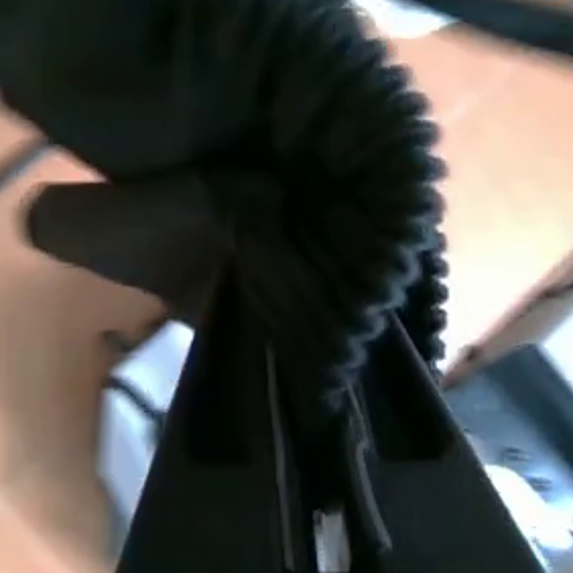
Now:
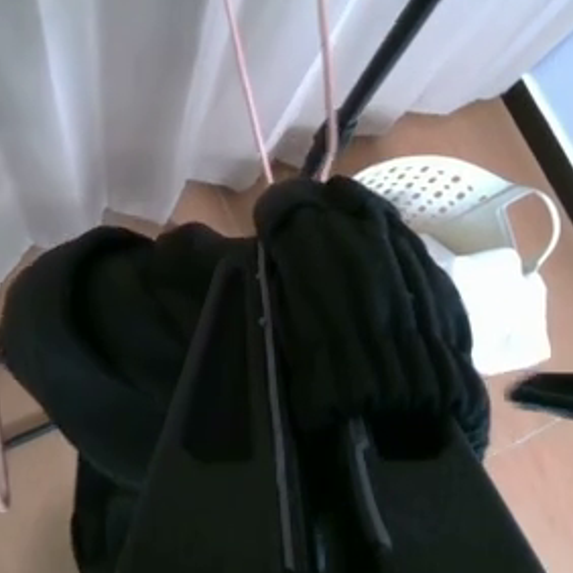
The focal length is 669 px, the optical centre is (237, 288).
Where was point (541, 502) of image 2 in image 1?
[484, 167]
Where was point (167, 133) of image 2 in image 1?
out of view
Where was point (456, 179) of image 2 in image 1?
out of view
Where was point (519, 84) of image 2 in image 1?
out of view
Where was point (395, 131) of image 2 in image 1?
out of view
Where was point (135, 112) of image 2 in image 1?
out of view
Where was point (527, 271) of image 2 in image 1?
out of view
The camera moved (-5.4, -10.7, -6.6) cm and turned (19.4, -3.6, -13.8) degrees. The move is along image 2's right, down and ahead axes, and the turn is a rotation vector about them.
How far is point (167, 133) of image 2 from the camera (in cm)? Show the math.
Same point in image 1: out of view, so can't triangulate
Estimated depth ≈ 108.7 cm
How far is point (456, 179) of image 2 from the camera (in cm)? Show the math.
Same point in image 1: out of view, so can't triangulate
Estimated depth ≈ 132.4 cm
